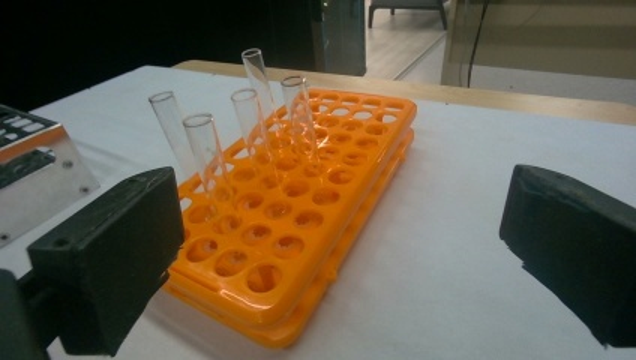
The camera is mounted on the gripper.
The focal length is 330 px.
### Which has the larger depth value, the orange rack at 330,176 or pixel 270,254?
the orange rack at 330,176

### What's the camera depth reading for pixel 278,269?
0.17 m

### How much farther into the scene does pixel 95,27 lie than pixel 384,237?
0.55 m

### Is pixel 590,237 at a shallower depth than pixel 366,173?
yes

### distance from camera to pixel 618,50?
1.15 m

